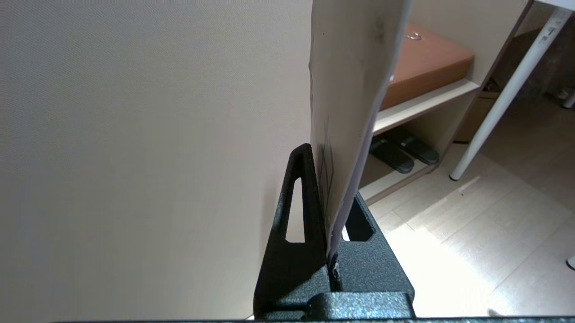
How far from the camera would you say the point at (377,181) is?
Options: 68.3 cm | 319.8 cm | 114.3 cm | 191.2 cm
114.3 cm
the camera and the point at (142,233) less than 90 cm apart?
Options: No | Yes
Yes
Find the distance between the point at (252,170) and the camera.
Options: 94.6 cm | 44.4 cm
44.4 cm
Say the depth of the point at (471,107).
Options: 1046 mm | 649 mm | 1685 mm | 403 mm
1046 mm
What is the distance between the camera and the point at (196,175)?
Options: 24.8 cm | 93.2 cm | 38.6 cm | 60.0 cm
38.6 cm
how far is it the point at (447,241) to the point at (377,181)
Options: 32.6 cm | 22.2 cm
32.6 cm
